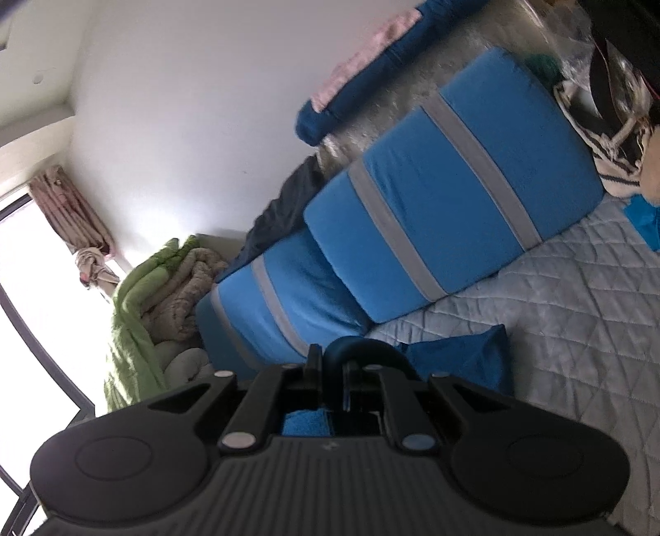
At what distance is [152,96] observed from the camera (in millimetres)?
928

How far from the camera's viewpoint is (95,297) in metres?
1.409

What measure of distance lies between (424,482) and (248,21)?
1.086 meters

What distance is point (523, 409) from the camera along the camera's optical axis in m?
0.061

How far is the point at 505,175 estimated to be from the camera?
431 millimetres

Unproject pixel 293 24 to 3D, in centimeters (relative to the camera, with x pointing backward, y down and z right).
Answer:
(-66.8, -74.4, -10.0)

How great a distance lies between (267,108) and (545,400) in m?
1.003

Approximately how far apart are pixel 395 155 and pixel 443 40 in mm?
283

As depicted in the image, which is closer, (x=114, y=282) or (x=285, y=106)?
(x=285, y=106)

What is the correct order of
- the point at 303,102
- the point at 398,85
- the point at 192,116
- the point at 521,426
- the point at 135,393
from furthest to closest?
the point at 192,116 → the point at 303,102 → the point at 135,393 → the point at 398,85 → the point at 521,426

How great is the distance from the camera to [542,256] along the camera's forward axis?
1.375 ft

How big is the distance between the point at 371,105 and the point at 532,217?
1.331ft

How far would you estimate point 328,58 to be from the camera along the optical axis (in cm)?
71.3

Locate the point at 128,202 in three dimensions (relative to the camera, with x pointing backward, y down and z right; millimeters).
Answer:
(-1318, -396, -1031)

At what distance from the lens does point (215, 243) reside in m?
1.269

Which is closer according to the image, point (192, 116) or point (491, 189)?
point (491, 189)

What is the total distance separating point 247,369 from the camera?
90.5cm

